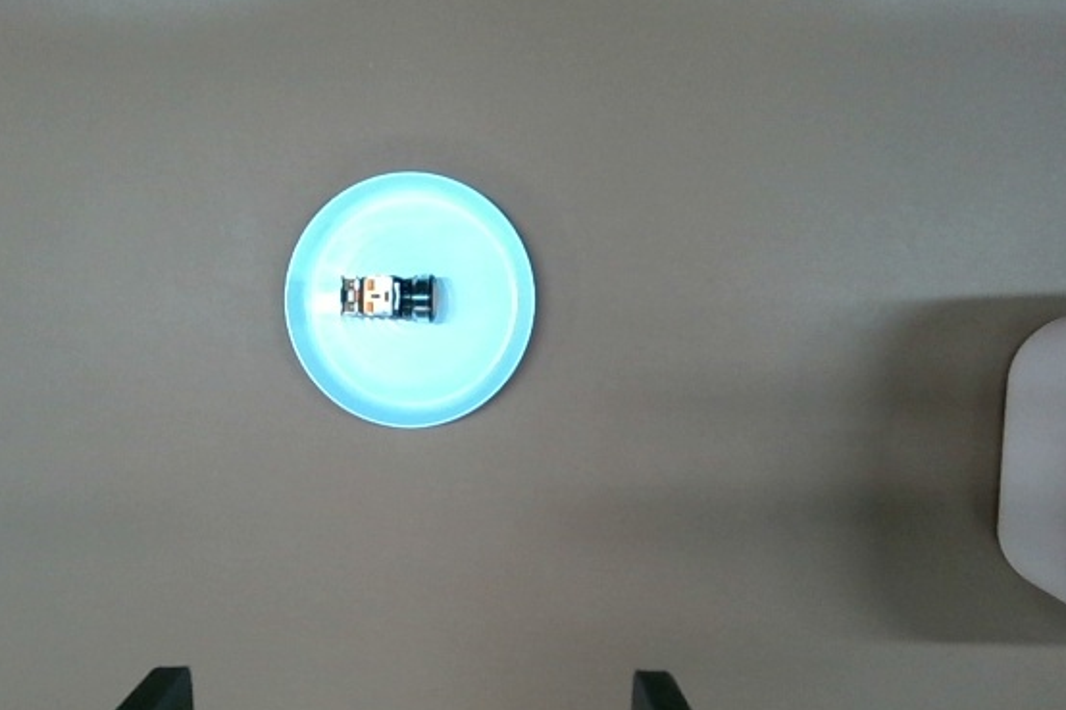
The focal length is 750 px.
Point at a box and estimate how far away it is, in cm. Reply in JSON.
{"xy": [1040, 460], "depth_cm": 48.0}
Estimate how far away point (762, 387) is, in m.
0.550
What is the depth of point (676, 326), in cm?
55.0
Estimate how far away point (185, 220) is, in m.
0.573
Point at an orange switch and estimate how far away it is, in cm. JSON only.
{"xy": [391, 295], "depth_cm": 53.5}
